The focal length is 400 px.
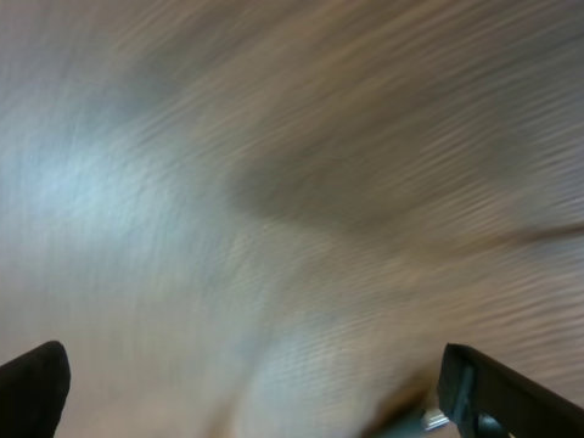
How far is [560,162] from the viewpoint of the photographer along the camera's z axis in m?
0.123

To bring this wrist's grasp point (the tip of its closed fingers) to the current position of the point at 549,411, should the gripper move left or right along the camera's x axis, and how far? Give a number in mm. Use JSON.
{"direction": "right", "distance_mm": 49}

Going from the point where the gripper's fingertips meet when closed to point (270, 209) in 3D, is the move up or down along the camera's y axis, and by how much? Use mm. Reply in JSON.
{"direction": "up", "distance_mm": 38}

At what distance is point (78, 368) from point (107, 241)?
7.4 cm

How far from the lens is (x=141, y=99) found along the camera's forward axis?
12.9 centimetres

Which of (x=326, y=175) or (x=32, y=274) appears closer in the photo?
(x=326, y=175)

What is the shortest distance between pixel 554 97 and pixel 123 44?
0.130m

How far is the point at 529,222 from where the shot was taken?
13.0cm

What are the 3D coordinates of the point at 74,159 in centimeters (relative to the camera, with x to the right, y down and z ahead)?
(-8.1, -2.2, 14.0)

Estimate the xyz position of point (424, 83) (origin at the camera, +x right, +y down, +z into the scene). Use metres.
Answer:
(0.038, -0.040, 0.118)

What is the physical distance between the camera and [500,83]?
11.6cm

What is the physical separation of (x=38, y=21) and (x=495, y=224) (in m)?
0.164

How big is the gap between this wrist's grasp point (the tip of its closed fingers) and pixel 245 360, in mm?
75

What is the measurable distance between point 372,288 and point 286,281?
0.031m

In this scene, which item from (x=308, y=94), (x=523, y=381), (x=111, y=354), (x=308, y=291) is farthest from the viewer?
(x=111, y=354)

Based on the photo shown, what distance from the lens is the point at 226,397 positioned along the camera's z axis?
17.4 centimetres

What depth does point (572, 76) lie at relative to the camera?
114 mm

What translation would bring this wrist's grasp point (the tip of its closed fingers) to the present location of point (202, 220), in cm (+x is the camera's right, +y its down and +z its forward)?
(-2.5, -3.4, 4.8)

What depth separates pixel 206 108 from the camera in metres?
0.128

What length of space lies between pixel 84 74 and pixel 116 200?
0.148 feet

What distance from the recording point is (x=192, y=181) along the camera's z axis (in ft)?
0.452

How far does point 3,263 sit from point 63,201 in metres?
0.048

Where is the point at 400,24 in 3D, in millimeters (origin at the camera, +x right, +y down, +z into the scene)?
(30, -55, 113)

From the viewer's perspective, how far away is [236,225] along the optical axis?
0.466ft

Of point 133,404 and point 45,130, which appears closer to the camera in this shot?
point 45,130

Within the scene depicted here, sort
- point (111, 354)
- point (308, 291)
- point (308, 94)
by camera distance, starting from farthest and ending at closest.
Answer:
point (111, 354) → point (308, 291) → point (308, 94)

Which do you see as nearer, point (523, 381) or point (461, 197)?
point (523, 381)
